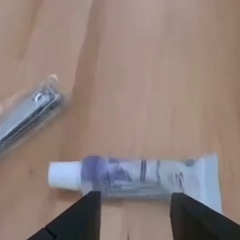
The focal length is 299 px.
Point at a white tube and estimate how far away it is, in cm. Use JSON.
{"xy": [135, 176], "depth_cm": 16.4}
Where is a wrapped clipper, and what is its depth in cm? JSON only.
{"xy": [3, 124], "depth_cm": 20.3}
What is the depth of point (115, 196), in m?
0.174
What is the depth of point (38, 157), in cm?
19.7
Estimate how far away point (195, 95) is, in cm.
21.2
